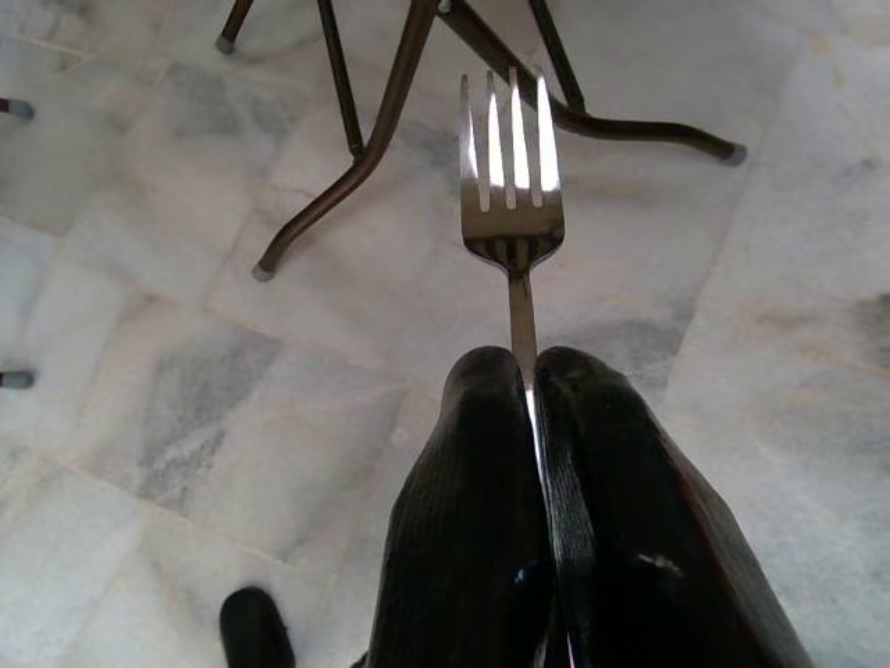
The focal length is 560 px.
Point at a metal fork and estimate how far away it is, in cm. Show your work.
Location: (515, 233)
Opposite edges: (463, 233), (563, 229)
Span in pixels = sqrt((563 - 463)^2 + (233 - 229)^2) = 100 px
Physical span ≈ 2.1 cm
Distance from the camera = focal length * physical span / span in pixels = 560 * 2.1 / 100 = 11.8 cm
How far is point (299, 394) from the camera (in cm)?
73.7
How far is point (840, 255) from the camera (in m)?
0.671
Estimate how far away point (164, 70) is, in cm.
92.3
